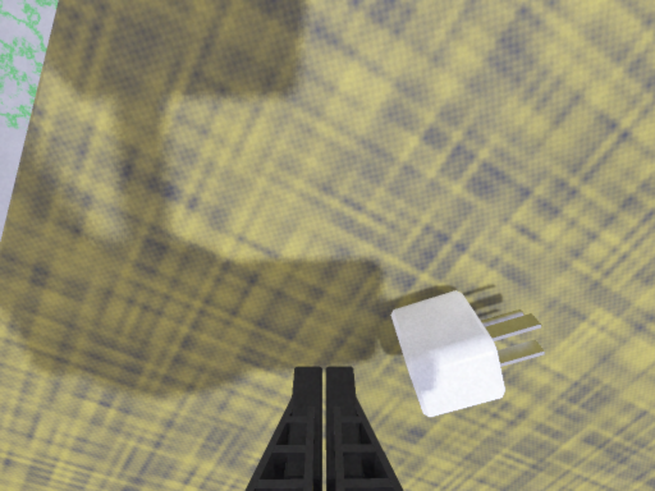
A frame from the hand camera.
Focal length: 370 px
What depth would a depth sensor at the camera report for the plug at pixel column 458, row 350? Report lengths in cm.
12.0
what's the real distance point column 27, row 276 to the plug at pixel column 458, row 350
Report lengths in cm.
16.0
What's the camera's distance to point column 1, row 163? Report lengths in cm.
91.5
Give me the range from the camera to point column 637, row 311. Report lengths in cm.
15.7
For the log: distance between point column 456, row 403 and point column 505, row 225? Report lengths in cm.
6.6
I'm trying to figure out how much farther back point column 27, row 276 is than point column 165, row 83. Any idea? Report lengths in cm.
2.7
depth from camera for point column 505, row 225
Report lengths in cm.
13.8
